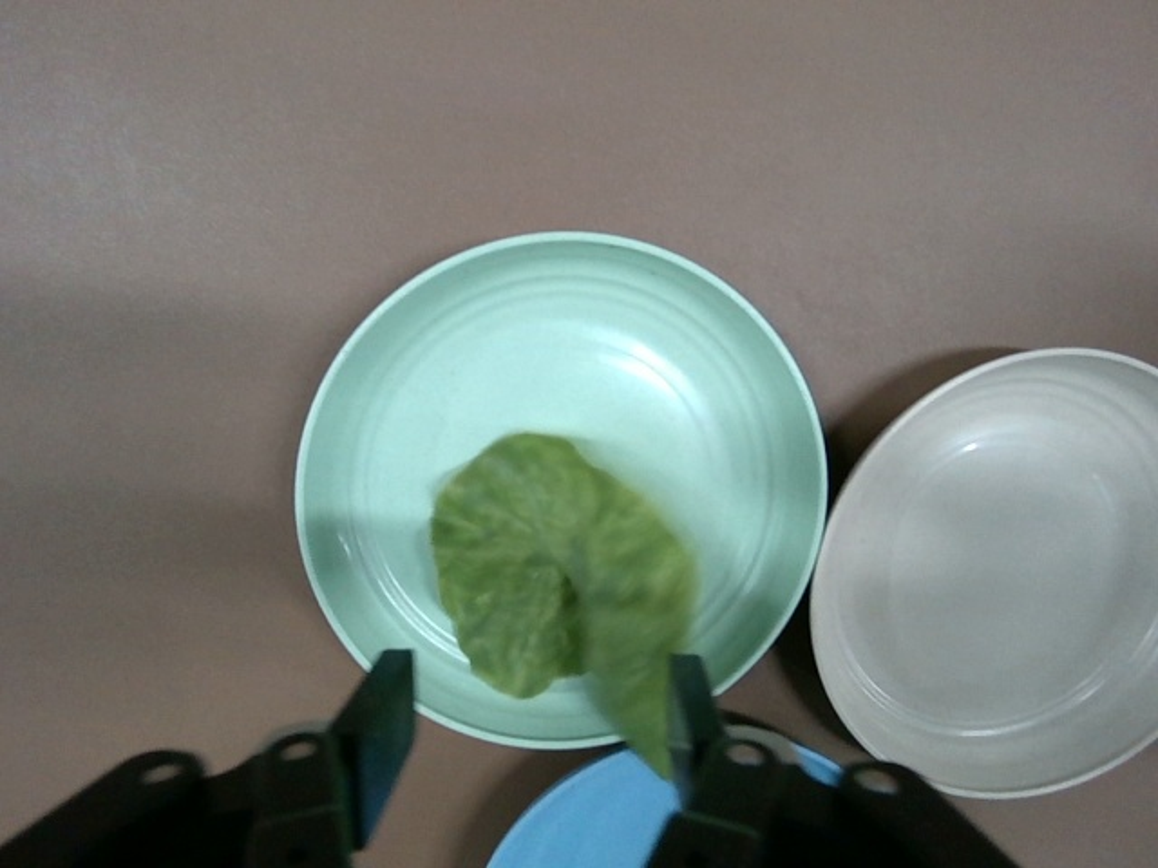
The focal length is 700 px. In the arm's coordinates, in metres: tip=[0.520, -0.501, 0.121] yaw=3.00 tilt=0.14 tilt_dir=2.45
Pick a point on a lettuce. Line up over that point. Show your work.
Lettuce: pixel (563, 588)
Spot straight below the gripper: (525, 559)
Offset right in the picture ≈ 0.014 m
Offset up in the picture ≈ -0.011 m
Picture right, in the arm's axes = (cos(yaw), sin(yaw)) = (cos(3.00), sin(3.00)) = (-0.990, 0.141)
Picture up, in the arm's axes = (-sin(yaw), cos(yaw)) = (-0.141, -0.990)
Move = offset right · picture right + offset up · picture up = 0.014 · (-0.990, 0.141) + (-0.011) · (-0.141, -0.990) = (-0.012, 0.013) m
New position = tip + move = (0.520, -0.501) + (-0.012, 0.013) = (0.508, -0.488) m
Distance to move = √((-0.012)² + 0.013²) = 0.018 m
Lined up before moving (within 0.02 m)? 0.018 < 0.02, so yes
